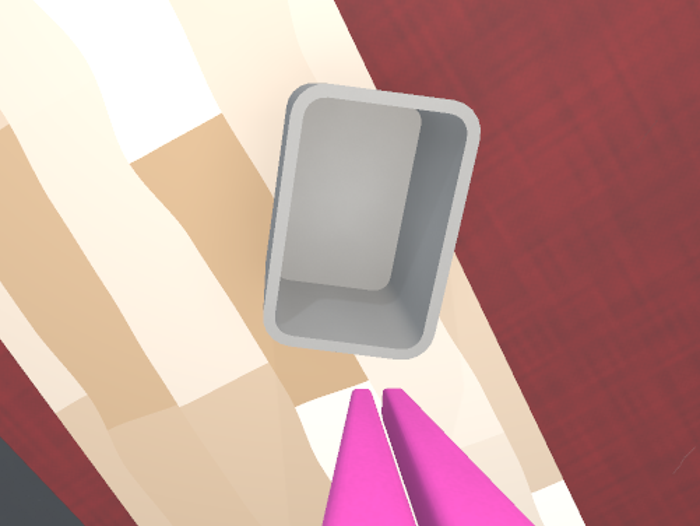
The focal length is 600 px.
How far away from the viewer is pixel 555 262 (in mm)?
290

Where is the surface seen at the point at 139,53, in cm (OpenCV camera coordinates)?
(-8.8, -8.7, 24.0)

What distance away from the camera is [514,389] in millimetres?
306

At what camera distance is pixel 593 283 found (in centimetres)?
29.5

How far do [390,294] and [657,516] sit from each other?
19.8 cm

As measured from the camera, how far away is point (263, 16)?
24.2 cm

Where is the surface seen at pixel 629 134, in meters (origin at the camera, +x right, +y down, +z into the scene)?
(0.117, -0.054, 0.276)

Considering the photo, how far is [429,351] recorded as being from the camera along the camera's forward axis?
0.295m

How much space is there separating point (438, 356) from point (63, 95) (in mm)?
207

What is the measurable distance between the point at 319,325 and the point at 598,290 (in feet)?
0.470

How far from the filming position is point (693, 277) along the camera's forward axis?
0.300 meters

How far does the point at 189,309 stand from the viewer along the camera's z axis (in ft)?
0.900

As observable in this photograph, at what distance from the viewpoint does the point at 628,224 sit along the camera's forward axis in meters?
0.288

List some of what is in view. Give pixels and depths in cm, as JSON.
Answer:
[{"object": "bin", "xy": [366, 218], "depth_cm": 26.9}]
